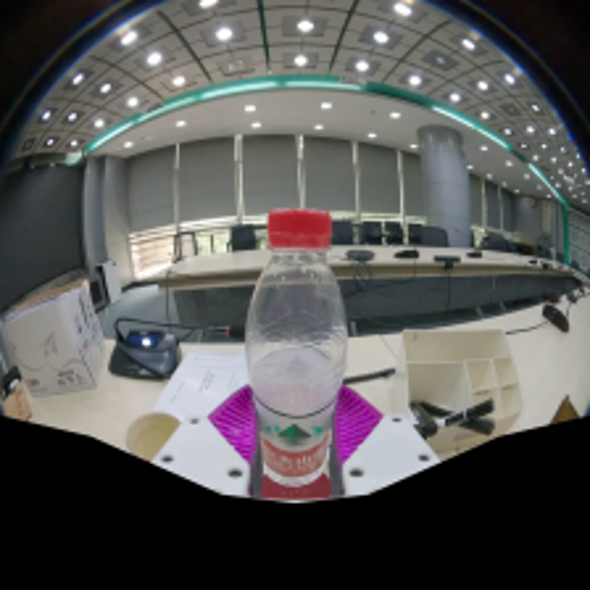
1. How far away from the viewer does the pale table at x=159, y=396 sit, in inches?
I'd say 13.9 in.
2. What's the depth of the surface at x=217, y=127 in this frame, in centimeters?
Roughly 332.3 cm.
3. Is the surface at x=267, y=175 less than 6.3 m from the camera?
Yes
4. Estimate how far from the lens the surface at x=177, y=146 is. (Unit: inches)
Depth: 146.6 in.
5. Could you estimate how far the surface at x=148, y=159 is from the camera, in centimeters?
Approximately 362.7 cm.
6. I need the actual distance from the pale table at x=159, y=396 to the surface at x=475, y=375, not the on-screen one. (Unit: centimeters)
Looks like 56.4 cm.
